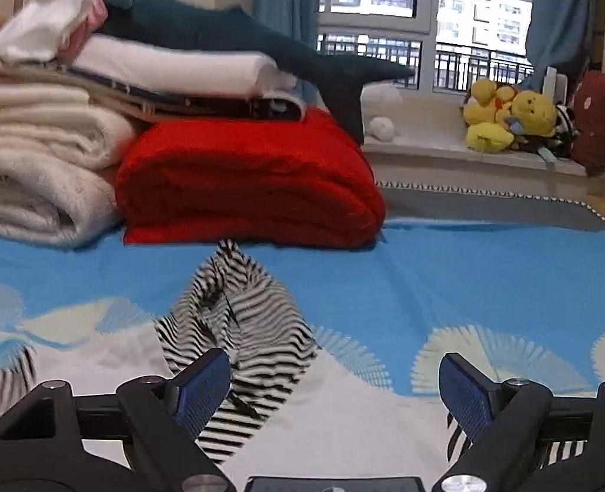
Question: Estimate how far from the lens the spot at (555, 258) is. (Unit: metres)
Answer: 0.909 metres

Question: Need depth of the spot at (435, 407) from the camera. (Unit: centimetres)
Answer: 48.7 centimetres

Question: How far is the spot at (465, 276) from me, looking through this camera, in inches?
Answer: 32.3 inches

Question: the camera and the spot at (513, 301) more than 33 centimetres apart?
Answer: Yes

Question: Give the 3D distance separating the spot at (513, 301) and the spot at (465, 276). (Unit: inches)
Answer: 4.6 inches

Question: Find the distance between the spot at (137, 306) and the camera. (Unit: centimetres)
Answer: 70.1 centimetres

